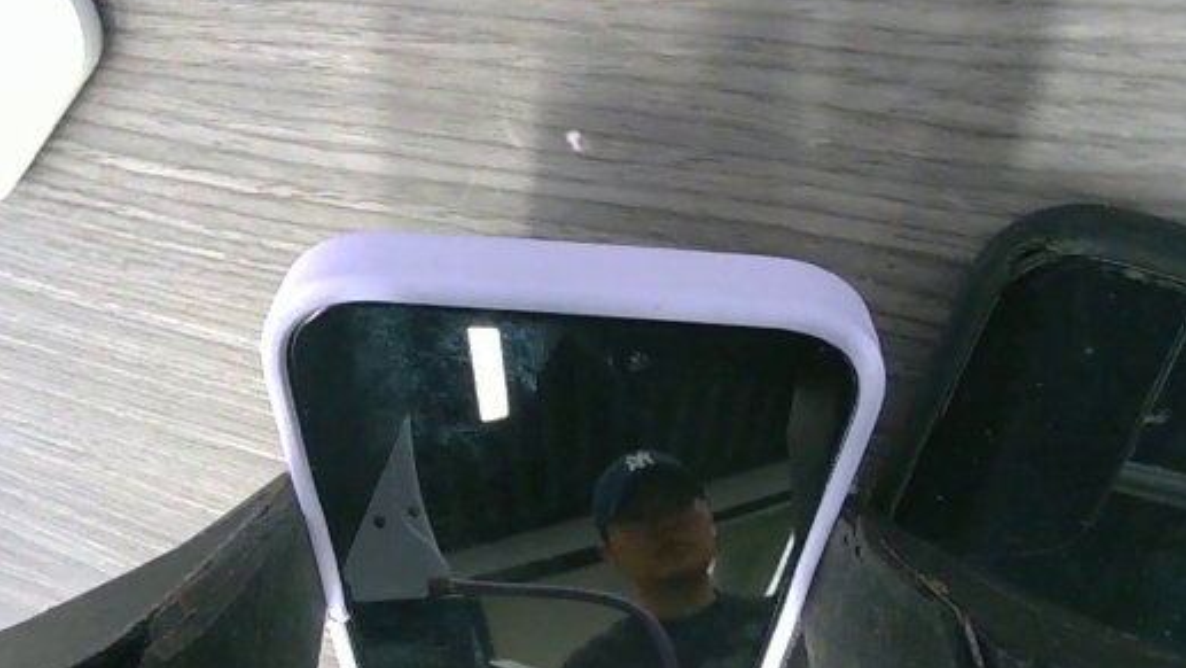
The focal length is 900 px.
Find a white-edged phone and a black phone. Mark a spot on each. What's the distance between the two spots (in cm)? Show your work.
White-edged phone: at (535, 430), depth: about 11.7 cm
Black phone: at (1106, 451), depth: about 11.9 cm
Offset in the image plane: about 7.6 cm
Depth offset = 11.9 - 11.7 = 0.2 cm
Total distance = sqrt(offset in the image plane^2 + depth offset^2) = sqrt(7.6^2 + 0.2^2) = 7.6 cm
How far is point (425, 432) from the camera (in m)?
0.12
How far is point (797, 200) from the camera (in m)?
0.13
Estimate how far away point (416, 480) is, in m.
0.12
